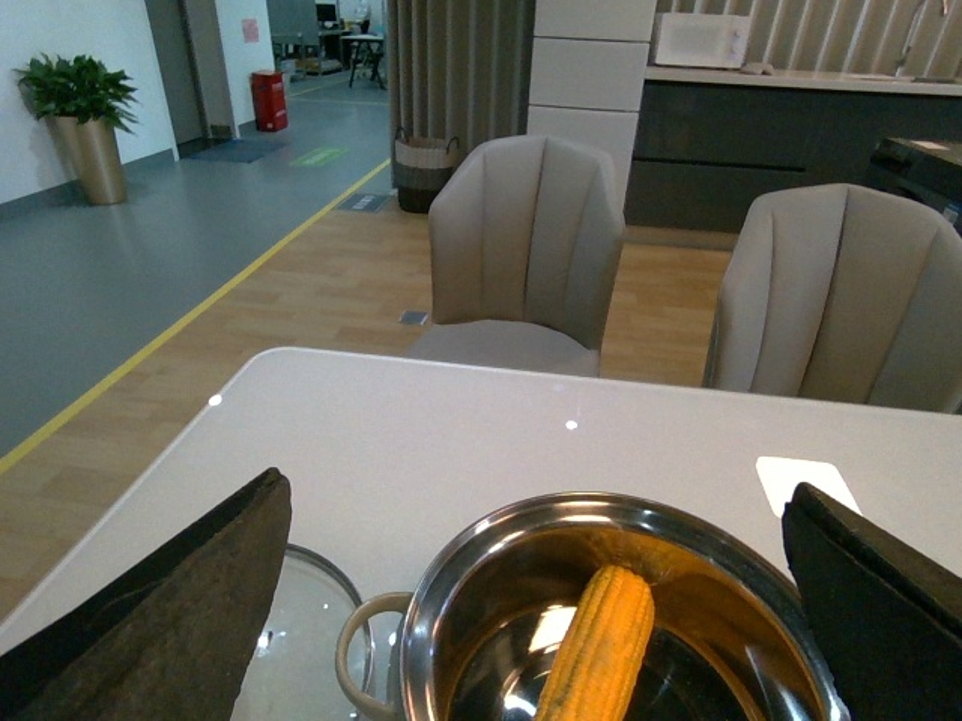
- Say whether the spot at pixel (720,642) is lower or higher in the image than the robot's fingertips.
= lower
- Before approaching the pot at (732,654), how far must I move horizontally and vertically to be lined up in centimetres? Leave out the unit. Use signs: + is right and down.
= [+15.1, +27.5]
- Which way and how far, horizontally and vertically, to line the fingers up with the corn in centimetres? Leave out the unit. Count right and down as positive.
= [+5.9, +24.2]
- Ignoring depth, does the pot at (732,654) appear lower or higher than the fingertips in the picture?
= lower
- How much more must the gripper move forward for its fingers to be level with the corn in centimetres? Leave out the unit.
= 13.4
